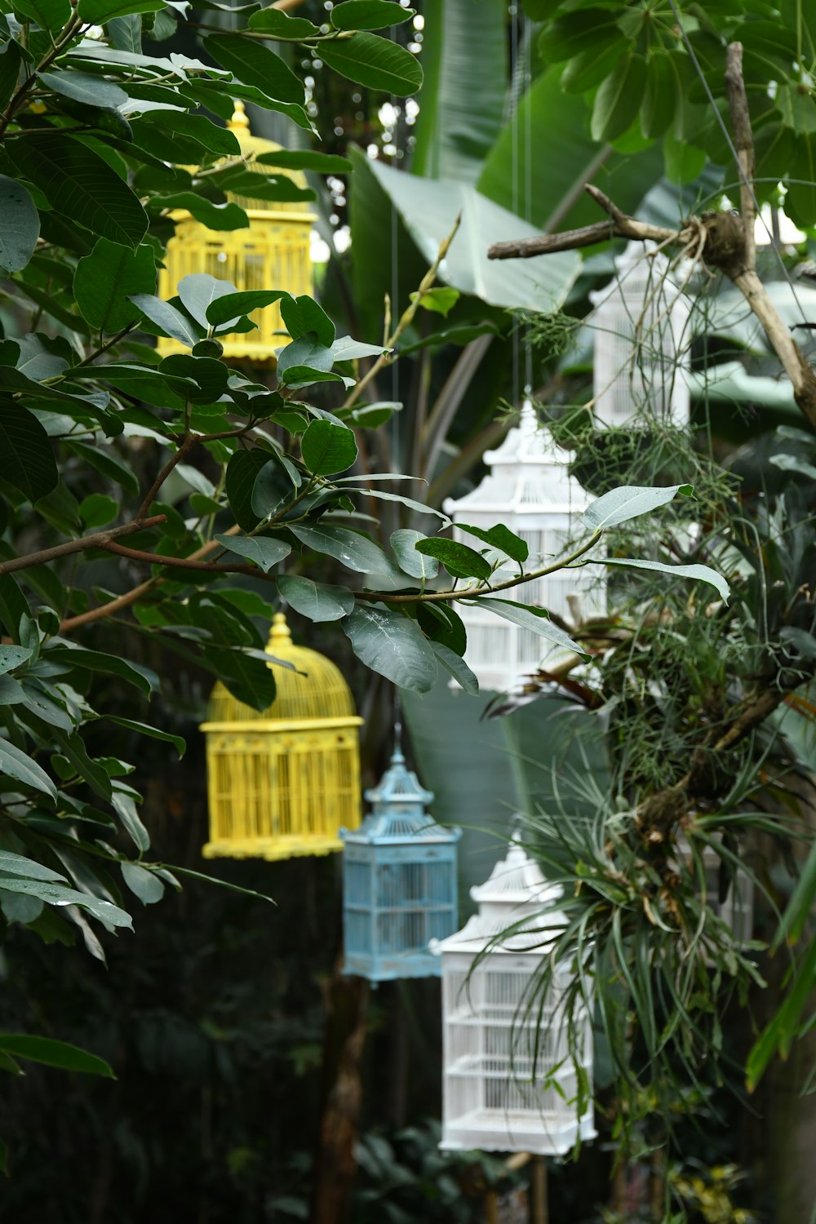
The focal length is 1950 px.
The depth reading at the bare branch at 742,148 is 2.50 meters.
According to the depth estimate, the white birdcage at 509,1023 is 3.25 meters from the camera.
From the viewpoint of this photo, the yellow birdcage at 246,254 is 3.41 meters away.
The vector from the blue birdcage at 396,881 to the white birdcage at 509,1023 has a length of 0.36 meters.
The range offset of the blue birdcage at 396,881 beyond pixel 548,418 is 0.81 meters.
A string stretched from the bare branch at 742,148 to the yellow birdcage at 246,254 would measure 1.15 meters.
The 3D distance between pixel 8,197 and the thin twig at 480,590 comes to 0.60 meters.
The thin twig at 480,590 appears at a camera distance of 1.92 meters.
